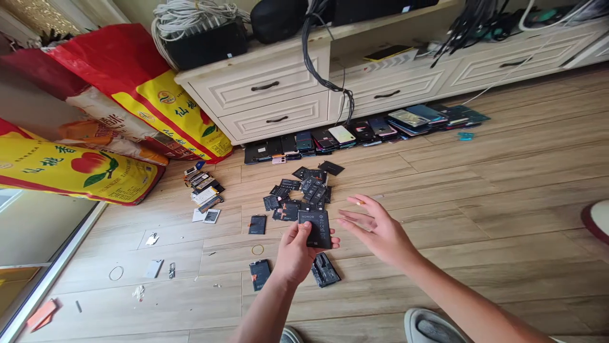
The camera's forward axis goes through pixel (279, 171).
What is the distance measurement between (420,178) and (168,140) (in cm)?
120.1

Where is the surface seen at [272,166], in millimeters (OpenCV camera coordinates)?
(-36, -36, 764)

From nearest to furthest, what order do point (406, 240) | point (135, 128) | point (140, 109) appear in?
point (406, 240) → point (140, 109) → point (135, 128)

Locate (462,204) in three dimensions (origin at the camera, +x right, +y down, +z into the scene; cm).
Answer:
(62.6, 14.8, 50.7)

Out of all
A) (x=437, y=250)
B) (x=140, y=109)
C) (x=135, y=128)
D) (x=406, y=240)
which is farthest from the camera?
(x=135, y=128)

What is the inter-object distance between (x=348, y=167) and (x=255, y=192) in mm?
451

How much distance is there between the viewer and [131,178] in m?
0.755

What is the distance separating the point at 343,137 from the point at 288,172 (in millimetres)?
350

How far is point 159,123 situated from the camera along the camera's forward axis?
61.3cm

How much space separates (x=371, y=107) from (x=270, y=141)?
534mm

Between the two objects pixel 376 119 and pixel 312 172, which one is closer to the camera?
pixel 312 172

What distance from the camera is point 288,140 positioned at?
795 mm

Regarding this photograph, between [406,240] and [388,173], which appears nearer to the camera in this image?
[406,240]

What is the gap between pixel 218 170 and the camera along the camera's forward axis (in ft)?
2.765

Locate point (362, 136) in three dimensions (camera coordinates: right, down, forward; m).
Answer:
(0.391, -0.221, 0.703)

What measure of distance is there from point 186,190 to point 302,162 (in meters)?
0.670

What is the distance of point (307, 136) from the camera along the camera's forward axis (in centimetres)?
76.7

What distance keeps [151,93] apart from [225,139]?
358mm

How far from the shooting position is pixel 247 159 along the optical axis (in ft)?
2.617

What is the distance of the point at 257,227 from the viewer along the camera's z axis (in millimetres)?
584

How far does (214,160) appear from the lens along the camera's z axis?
889 millimetres

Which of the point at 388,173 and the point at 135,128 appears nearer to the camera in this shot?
the point at 388,173

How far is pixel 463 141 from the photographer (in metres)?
0.657
